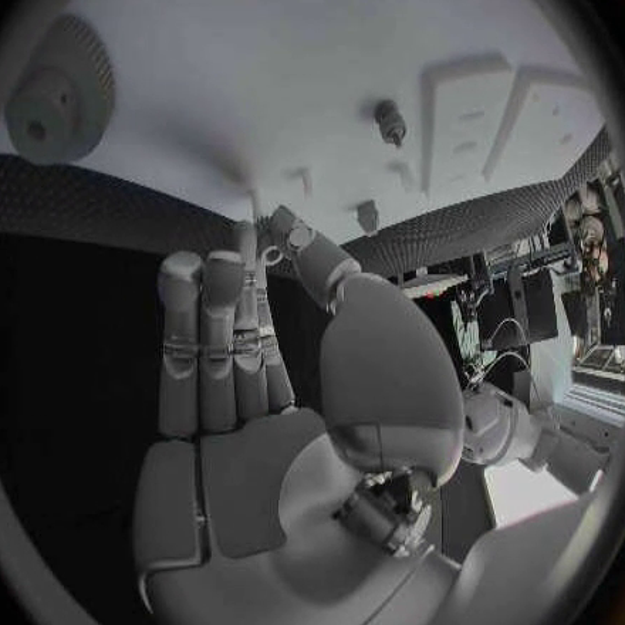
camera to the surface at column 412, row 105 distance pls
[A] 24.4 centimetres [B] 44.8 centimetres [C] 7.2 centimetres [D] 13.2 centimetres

[C] 7.2 centimetres

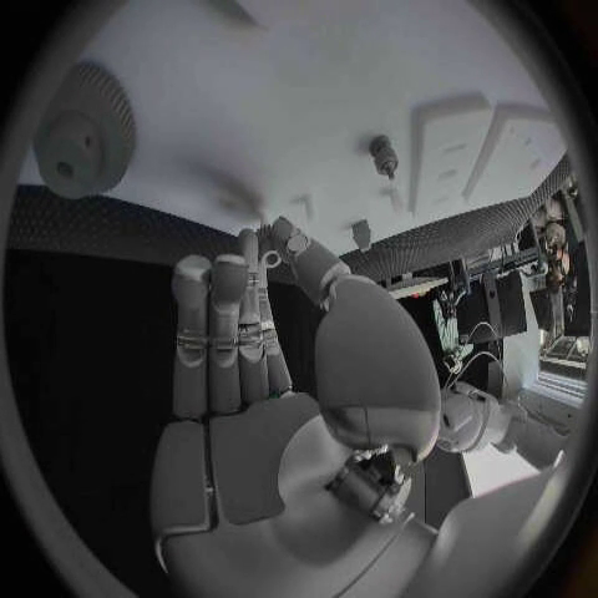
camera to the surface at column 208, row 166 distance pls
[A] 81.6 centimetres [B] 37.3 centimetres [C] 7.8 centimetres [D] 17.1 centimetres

[C] 7.8 centimetres

